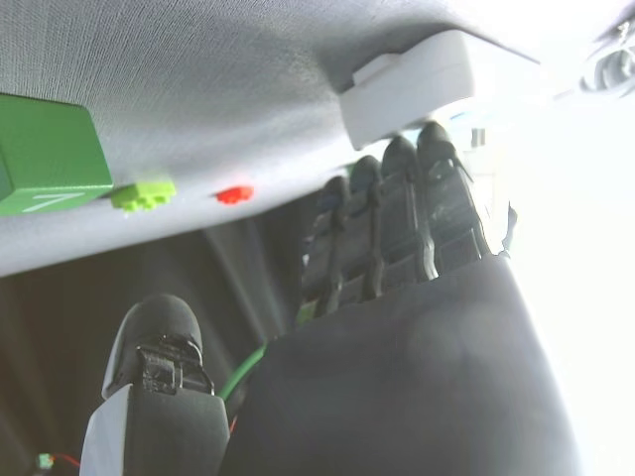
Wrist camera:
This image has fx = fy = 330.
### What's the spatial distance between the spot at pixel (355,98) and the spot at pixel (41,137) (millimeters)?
123

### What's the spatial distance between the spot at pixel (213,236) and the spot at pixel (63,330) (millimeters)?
356

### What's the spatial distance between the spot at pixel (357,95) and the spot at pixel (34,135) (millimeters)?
125

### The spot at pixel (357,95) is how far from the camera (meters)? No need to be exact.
0.16

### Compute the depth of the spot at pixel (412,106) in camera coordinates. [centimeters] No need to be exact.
14

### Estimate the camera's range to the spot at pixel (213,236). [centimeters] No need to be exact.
83

